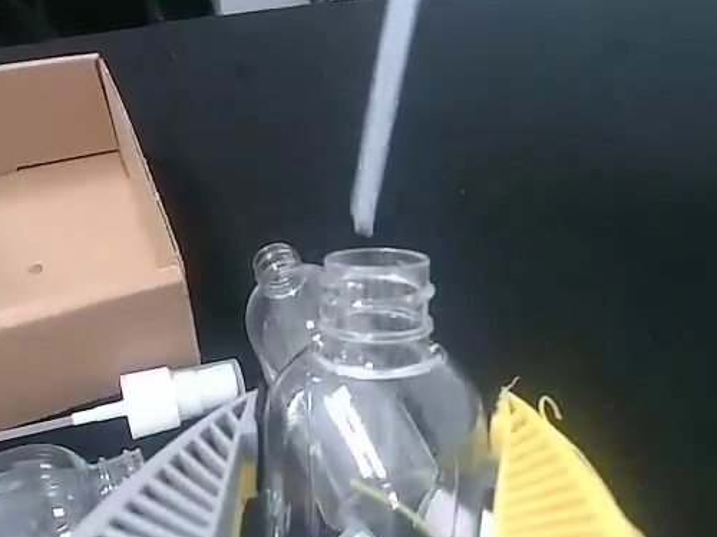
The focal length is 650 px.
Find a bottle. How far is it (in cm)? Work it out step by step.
Position in the image: (377, 436)
Edge pixels: (263, 461), (483, 461)
Size in pixels = 483 - 263 = 220 px
True size ≈ 4.0 cm
Distance from the camera = focal length × true size / size in pixels = 650 × 4.0 / 220 = 11.8 cm
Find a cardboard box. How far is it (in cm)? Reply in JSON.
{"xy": [49, 275], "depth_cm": 29.1}
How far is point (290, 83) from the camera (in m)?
0.421
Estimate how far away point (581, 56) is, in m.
0.460
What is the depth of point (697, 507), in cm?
23.4
